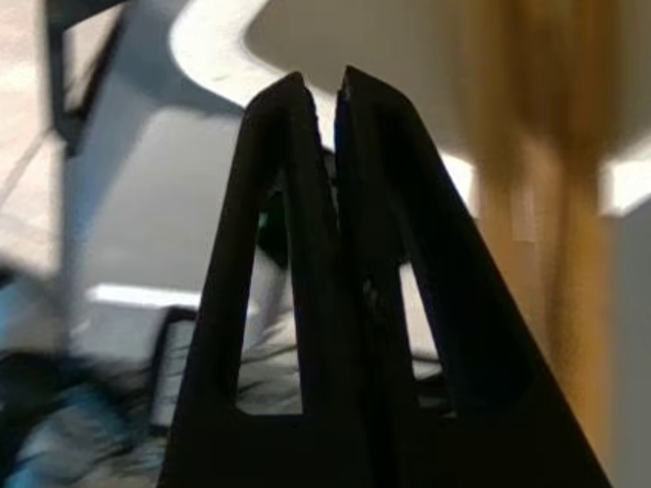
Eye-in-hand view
| the point at column 104, row 473 depth value | 5.8 feet |
| the point at column 121, row 208 depth from viewpoint | 2.4 feet |
| the point at column 78, row 381/the point at column 172, row 280 farther from lens | The point at column 78, row 381 |
| depth to the point at column 81, row 433 | 5.4 feet |
| measured depth of the point at column 9, row 305 | 4.5 feet |
| straight-line distance the point at column 9, row 305 to the point at column 104, row 473 | 1.7 feet |
